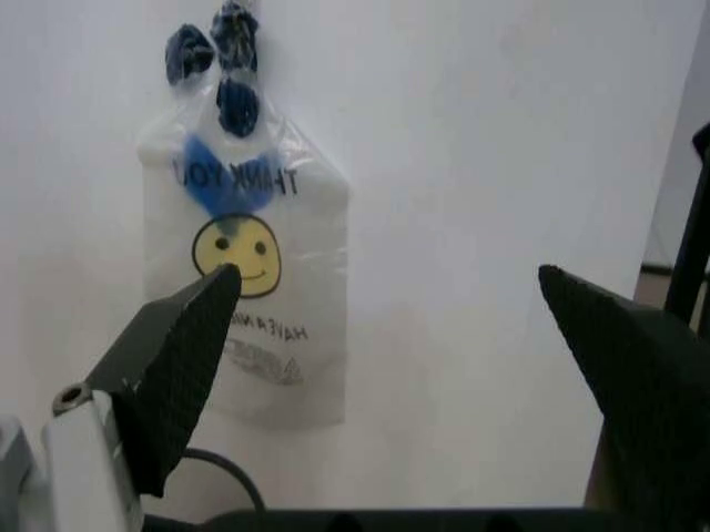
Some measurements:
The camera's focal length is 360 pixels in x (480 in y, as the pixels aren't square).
### If you measured from the camera, would the surface at (180, 245) or the surface at (568, 47) be closer? Answer in a sentence.
I'd say the surface at (568, 47).

### If you measured from the camera, would the surface at (44, 384) or the surface at (489, 297) be closer? Answer in a sentence.
I'd say the surface at (489, 297).

### quick q: the surface at (530, 348) under 66 centimetres from the cam? (yes/no)
yes

### distance camera the surface at (496, 228)
Report lengths in cm. Tell me briefly.
Estimated at 43.9 centimetres.

### Report the depth value at the surface at (443, 193). Report lengths in cm. Answer in a sentence.
The camera is 43.6 centimetres from the surface at (443, 193).

### Say how far the surface at (496, 228) is from the surface at (443, 193). Report lengths in cm. Tell me briefly.
Just about 7.4 centimetres.

